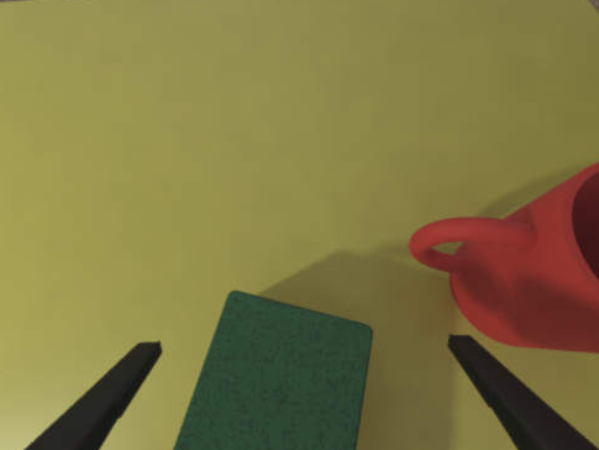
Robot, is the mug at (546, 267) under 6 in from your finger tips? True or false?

true

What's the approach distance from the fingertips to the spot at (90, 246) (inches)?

Approx. 3.4 in.

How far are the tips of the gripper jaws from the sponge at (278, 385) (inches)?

1.2 in from the fingertips.

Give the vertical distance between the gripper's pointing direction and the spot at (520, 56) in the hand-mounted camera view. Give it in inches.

Approximately 5.4 in up.

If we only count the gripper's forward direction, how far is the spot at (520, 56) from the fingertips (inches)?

Approx. 7.2 in.

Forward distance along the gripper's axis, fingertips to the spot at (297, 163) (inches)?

Something like 4.8 in.

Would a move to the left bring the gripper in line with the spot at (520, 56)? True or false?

false

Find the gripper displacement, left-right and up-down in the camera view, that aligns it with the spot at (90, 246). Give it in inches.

Jog 5.6 in left and 0.1 in up.

